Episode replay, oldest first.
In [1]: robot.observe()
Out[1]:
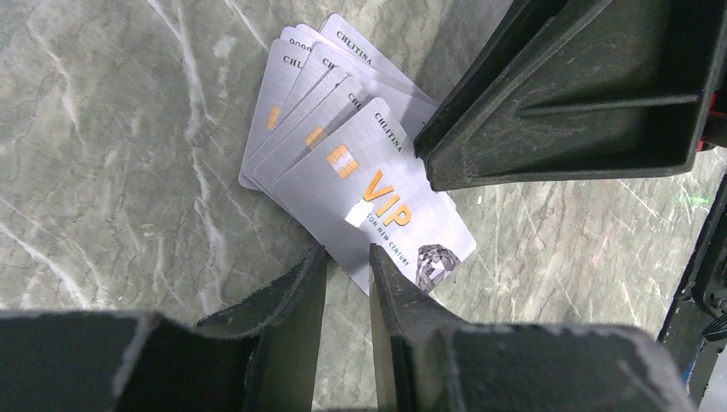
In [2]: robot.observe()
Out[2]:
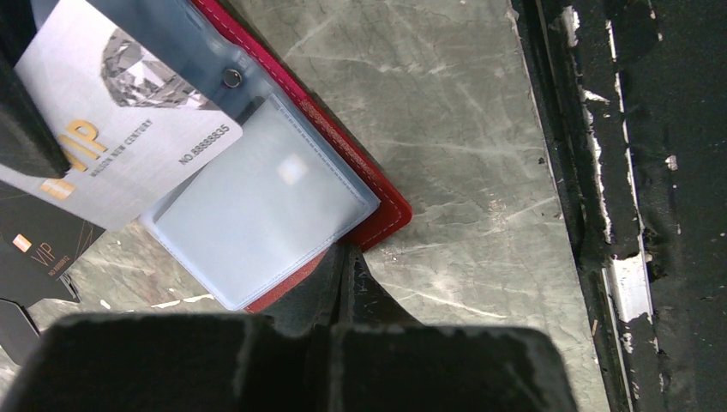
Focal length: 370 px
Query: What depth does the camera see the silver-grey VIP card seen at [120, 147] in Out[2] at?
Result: 4.8 inches
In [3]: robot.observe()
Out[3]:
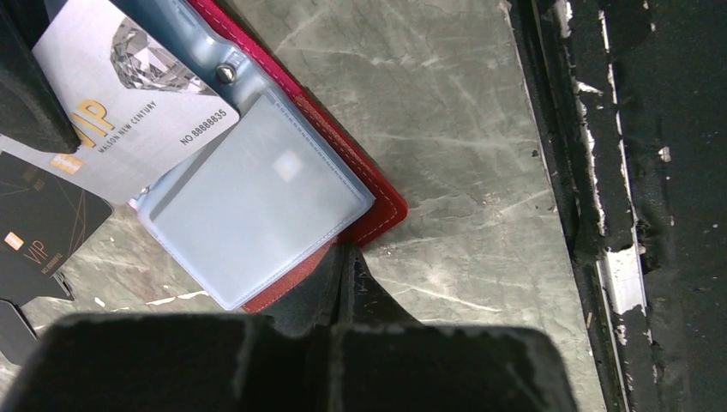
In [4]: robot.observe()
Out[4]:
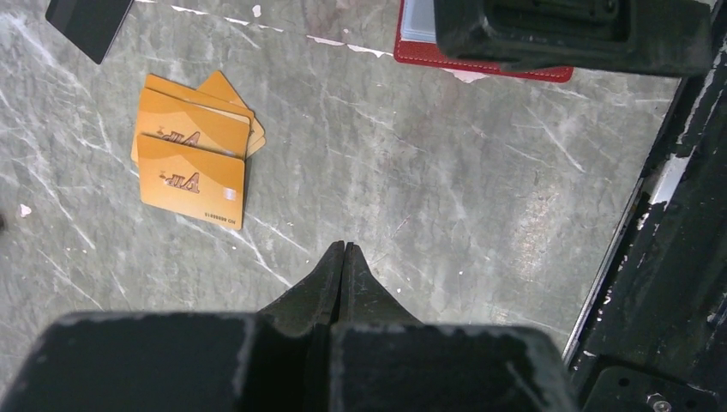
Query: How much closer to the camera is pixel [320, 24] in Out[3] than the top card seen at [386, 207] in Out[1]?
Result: 1.5 inches
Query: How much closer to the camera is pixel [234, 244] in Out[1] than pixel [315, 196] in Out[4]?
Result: 4.8 inches
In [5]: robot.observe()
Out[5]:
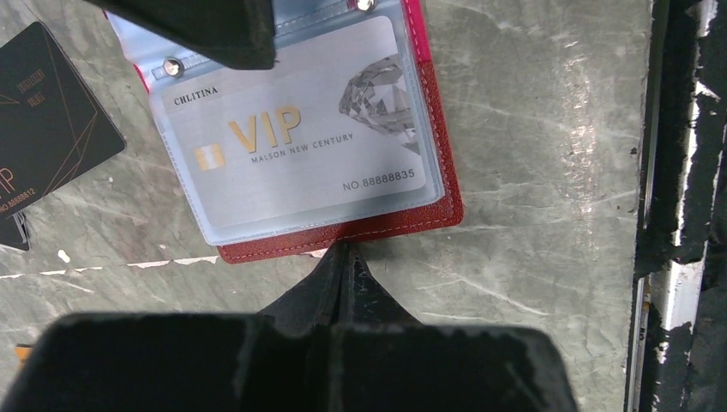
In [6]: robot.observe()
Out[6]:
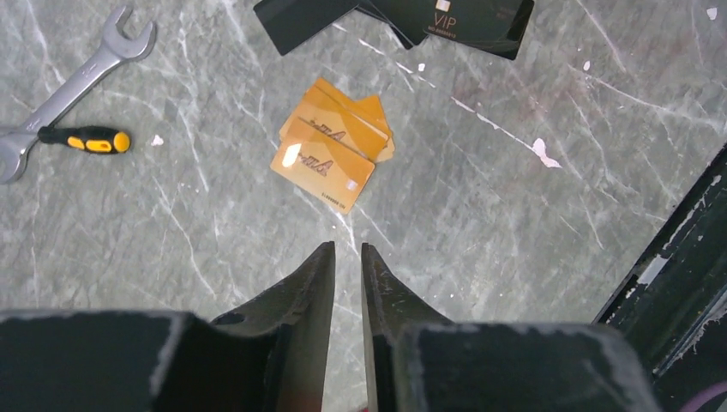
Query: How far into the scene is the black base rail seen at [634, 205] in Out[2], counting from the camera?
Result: 4.6 inches
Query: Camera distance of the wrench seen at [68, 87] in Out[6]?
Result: 14.0 inches
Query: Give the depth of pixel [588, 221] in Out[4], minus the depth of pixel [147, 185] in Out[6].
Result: -5.2 inches
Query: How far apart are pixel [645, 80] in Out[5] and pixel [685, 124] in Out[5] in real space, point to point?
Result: 0.7 inches
